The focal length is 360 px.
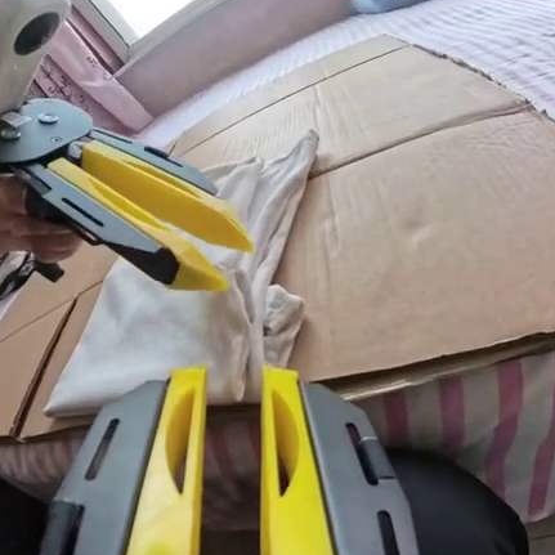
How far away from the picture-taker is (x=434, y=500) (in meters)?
0.287

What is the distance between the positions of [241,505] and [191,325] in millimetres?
326

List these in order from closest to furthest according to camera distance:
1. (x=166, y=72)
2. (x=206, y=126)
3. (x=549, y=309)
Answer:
1. (x=549, y=309)
2. (x=206, y=126)
3. (x=166, y=72)

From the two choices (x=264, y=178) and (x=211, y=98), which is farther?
(x=211, y=98)

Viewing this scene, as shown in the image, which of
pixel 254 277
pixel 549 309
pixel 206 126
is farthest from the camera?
pixel 206 126

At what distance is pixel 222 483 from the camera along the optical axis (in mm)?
503

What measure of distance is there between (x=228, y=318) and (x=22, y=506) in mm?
1008

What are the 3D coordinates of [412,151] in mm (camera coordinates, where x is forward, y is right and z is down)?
(666, 255, -246)

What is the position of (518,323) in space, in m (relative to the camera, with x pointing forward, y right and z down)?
(0.352, 0.264, 0.035)

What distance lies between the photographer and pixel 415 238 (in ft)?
1.669

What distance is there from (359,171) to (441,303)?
0.368 metres

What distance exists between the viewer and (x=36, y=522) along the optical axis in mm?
772

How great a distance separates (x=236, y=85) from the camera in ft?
9.576

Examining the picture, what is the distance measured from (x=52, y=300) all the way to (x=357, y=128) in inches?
44.96

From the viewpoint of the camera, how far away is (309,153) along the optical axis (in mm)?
781

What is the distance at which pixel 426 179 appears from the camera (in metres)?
0.588

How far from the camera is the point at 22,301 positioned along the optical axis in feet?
4.843

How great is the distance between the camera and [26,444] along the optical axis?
69.5cm

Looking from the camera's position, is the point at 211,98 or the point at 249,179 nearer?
the point at 249,179

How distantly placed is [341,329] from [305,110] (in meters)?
0.974

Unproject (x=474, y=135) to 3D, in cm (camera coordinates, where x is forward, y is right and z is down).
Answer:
(61.5, 36.1, -27.5)

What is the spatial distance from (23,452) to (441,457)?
95.5cm

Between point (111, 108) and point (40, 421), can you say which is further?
point (111, 108)
